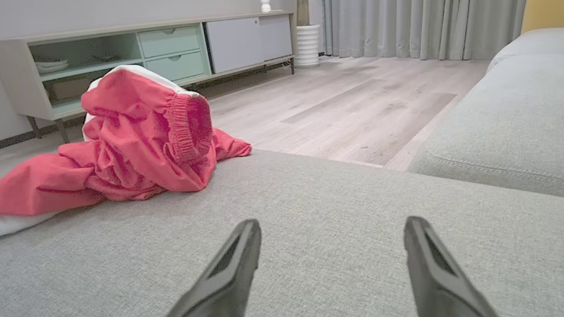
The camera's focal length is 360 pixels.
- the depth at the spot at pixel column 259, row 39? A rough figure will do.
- Measured from the camera, the spot at pixel column 259, row 39 is 282 centimeters away.
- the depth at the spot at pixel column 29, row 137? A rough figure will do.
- Measured from the camera, the spot at pixel column 29, row 137 is 210 centimeters away.
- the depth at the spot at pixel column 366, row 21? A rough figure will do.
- Measured from the camera, the spot at pixel column 366, row 21 is 379 centimeters away.
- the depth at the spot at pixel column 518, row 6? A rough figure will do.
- Measured from the camera, the spot at pixel column 518, row 6 is 295 centimeters away.
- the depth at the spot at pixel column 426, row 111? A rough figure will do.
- Measured from the camera, the spot at pixel column 426, row 111 is 191 centimeters away.
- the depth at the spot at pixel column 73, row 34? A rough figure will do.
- Measured from the camera, the spot at pixel column 73, row 34 is 188 centimeters away.
